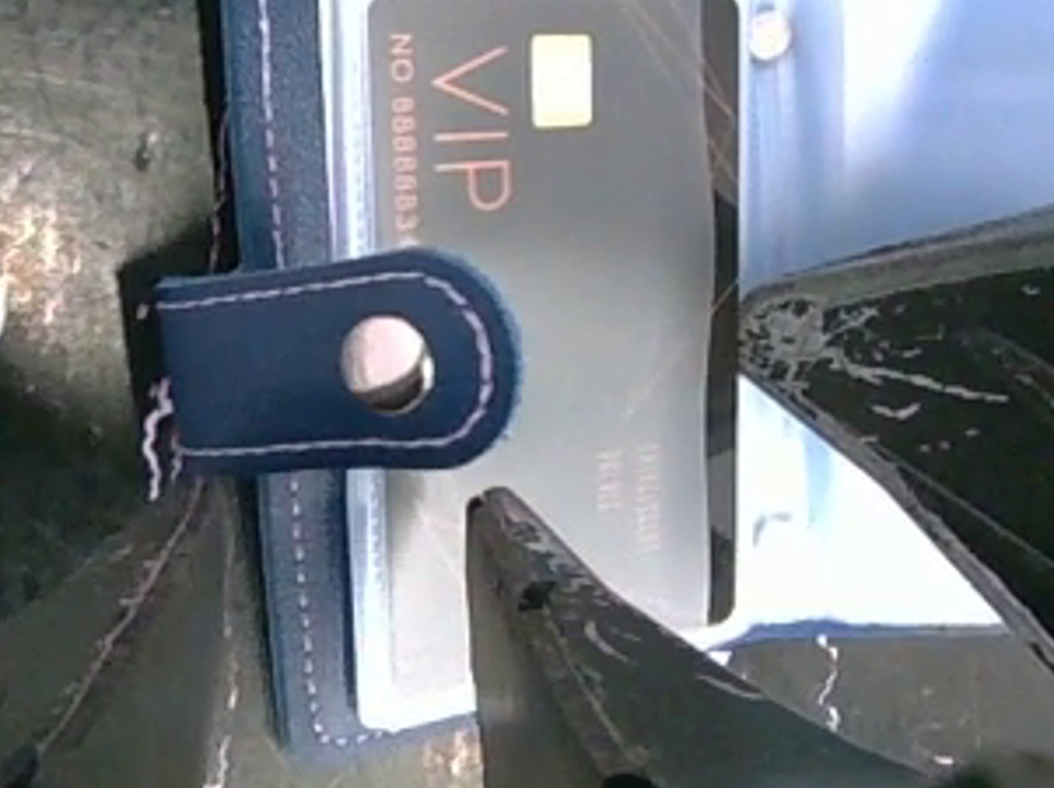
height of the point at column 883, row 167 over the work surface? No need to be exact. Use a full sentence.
Measured up from the work surface, the point at column 883, row 167 is at 2 centimeters.

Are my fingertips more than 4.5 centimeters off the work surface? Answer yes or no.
No

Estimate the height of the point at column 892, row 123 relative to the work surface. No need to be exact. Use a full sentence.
The point at column 892, row 123 is 2 centimeters above the work surface.

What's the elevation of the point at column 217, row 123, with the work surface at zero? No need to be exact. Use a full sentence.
Relative to the work surface, the height of the point at column 217, row 123 is 0 centimeters.

